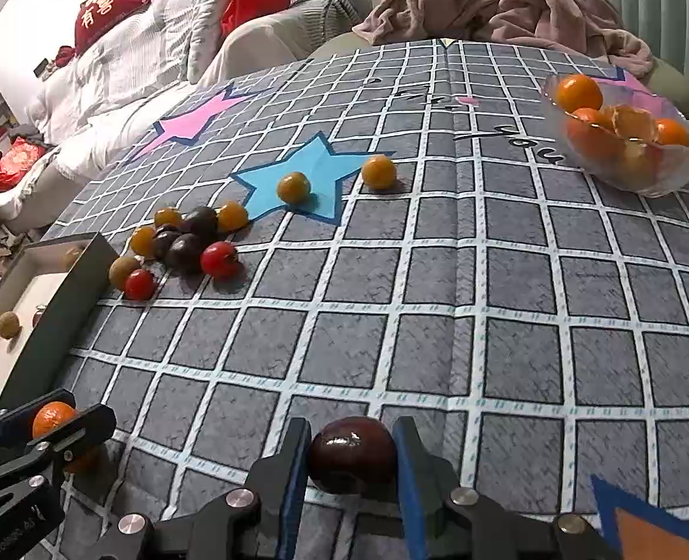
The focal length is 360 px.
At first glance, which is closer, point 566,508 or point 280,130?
point 566,508

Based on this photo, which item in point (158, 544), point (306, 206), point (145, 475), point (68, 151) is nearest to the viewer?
point (158, 544)

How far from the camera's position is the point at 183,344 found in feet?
0.589

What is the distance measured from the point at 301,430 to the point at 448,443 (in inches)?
2.13

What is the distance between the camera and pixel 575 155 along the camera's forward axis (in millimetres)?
195

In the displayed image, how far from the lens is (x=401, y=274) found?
17.5 cm

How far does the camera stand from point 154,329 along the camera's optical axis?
19.3 centimetres

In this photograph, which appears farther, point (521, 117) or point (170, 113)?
point (170, 113)

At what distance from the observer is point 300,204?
235 millimetres

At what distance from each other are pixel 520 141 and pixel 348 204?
142mm

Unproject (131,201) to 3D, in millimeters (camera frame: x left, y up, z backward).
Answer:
(223, 92, -334)

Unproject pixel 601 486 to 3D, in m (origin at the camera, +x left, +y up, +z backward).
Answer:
(-0.093, -0.069, -0.090)

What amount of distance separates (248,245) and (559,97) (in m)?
0.237

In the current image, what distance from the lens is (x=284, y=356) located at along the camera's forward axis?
159 mm

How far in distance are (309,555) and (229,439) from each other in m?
0.060

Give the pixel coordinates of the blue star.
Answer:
[311,171]

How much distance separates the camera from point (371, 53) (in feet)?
1.549

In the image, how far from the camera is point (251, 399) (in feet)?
0.486
